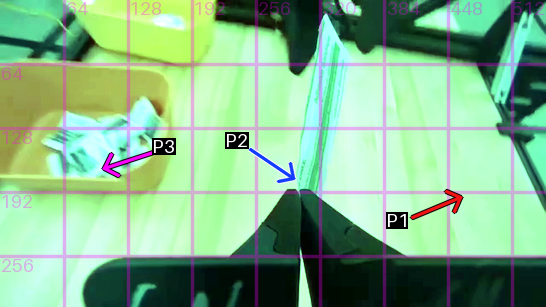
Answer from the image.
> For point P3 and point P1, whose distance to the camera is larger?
point P1
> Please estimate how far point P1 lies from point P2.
23.8 centimetres
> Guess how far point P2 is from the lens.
37.2 centimetres
